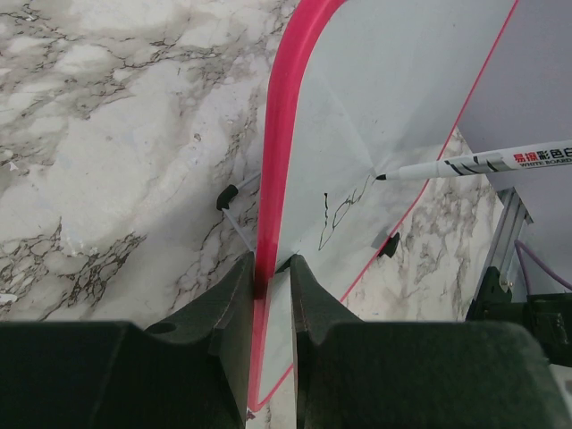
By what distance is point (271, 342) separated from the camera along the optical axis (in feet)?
0.569

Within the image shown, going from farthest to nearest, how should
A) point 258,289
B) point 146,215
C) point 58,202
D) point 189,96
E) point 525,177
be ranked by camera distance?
point 525,177 → point 189,96 → point 146,215 → point 58,202 → point 258,289

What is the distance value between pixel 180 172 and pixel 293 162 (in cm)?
22.0

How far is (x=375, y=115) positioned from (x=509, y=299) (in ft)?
1.902

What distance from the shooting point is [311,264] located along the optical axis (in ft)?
0.566

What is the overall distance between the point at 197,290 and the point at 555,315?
44.0 centimetres

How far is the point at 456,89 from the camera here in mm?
257

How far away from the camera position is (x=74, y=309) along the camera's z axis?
0.764 ft

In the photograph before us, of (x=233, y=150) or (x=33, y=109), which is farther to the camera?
(x=233, y=150)

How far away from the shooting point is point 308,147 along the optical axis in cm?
10.6

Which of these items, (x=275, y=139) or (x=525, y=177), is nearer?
(x=275, y=139)

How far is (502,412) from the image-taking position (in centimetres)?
2.9

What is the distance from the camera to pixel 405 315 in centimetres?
43.3

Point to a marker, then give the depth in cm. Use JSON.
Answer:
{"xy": [483, 164], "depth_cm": 16.2}

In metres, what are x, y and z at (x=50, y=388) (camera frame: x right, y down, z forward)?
(-0.021, 0.015, 0.031)

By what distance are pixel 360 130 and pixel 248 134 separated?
0.232 m

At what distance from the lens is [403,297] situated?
0.437 m

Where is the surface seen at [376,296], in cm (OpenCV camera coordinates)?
(10.3, 9.1, 40.9)
